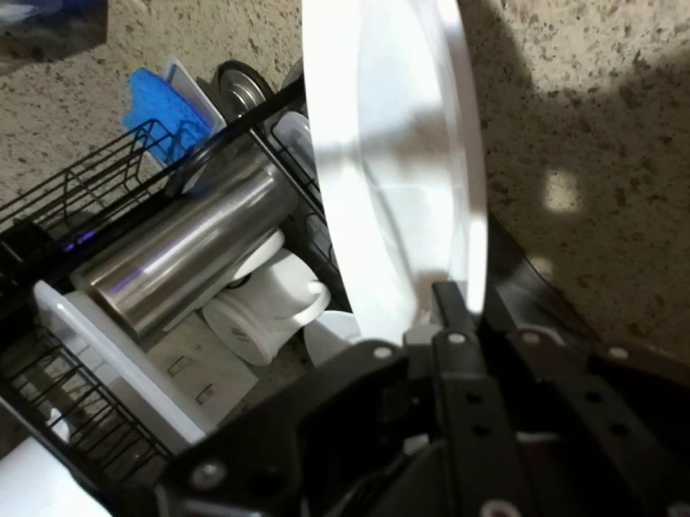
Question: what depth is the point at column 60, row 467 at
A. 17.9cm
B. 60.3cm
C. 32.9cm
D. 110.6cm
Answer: C

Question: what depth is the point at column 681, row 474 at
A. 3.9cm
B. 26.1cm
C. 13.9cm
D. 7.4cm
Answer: D

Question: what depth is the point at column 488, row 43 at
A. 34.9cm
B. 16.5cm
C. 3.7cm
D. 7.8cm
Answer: A

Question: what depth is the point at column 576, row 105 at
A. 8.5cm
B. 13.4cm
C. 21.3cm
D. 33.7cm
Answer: D

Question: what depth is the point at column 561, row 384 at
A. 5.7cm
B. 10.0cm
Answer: B

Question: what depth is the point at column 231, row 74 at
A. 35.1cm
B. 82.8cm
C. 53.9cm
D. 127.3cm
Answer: C

